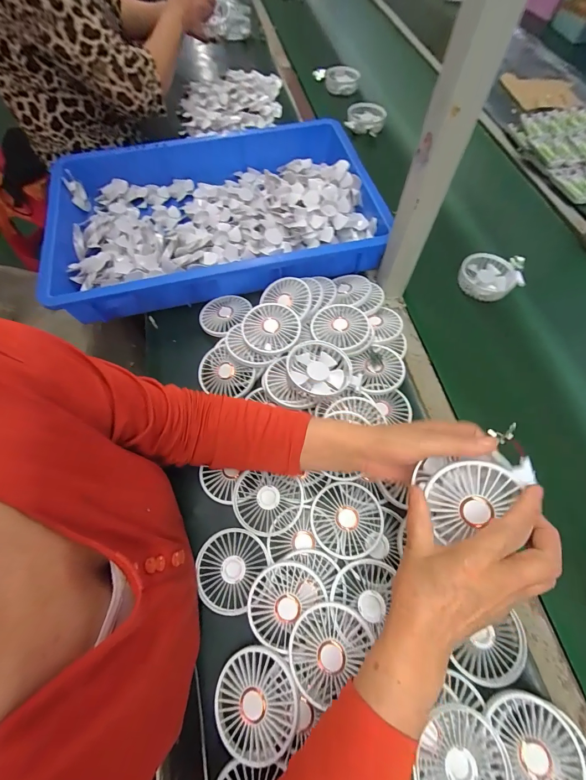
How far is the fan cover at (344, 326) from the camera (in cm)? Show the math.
Opposite edges: (310, 330), (372, 330)
Actual size ≈ 9.6 cm
Apparent size = 372 - 310 = 62 px
Focal length ≈ 330 px
Distance = focal length * actual size / apparent size = 330 * 9.6 / 62 = 51.1 cm
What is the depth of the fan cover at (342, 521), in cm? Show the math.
Opposite edges: (347, 482), (347, 560)
Actual size ≈ 9.8 cm
Apparent size = 560 - 482 = 78 px
Distance = focal length * actual size / apparent size = 330 * 9.8 / 78 = 41.5 cm
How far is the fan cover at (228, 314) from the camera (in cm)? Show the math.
Opposite edges: (204, 332), (244, 297)
Actual size ≈ 8.9 cm
Apparent size = sqrt((244 - 204)^2 + (332 - 297)^2) = 53 px
Distance = focal length * actual size / apparent size = 330 * 8.9 / 53 = 55.4 cm
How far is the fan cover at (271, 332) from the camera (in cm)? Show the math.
Opposite edges: (240, 328), (301, 328)
Actual size ≈ 9.3 cm
Apparent size = 301 - 240 = 61 px
Distance = focal length * actual size / apparent size = 330 * 9.3 / 61 = 50.3 cm
